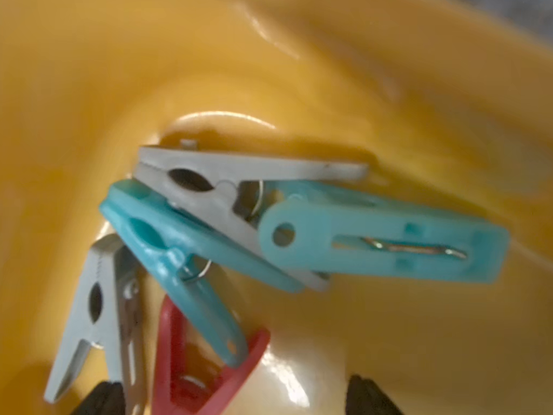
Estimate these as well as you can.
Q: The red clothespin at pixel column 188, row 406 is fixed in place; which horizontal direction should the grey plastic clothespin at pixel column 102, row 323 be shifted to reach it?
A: right
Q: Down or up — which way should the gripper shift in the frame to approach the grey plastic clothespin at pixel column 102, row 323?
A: up
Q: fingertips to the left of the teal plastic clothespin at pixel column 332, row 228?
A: yep
